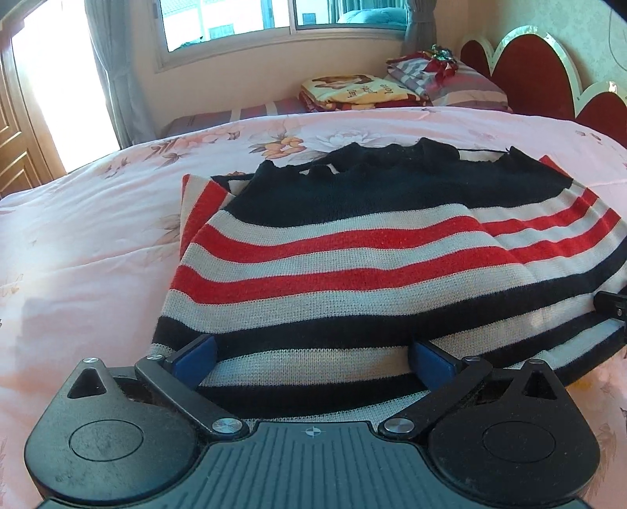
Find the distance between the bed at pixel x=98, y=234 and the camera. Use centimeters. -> 25.4
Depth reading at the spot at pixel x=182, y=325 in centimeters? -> 15.0
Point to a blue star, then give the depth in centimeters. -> No blue star visible.
